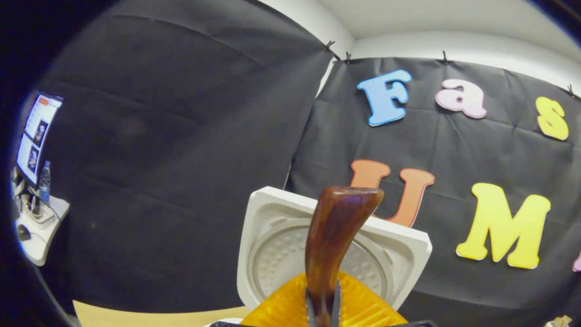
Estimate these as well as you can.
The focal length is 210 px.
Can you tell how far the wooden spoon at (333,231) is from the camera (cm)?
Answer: The wooden spoon at (333,231) appears at a camera distance of 8.7 centimeters.
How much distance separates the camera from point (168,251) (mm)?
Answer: Point (168,251) sits 737 millimeters from the camera.
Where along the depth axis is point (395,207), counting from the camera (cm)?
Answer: The estimated depth of point (395,207) from the camera is 67.6 centimeters.
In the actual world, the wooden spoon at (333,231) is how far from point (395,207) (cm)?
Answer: distance from the wooden spoon at (333,231) to point (395,207) is roughly 70.8 centimeters
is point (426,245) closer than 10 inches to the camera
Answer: yes
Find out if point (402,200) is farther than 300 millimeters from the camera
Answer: yes
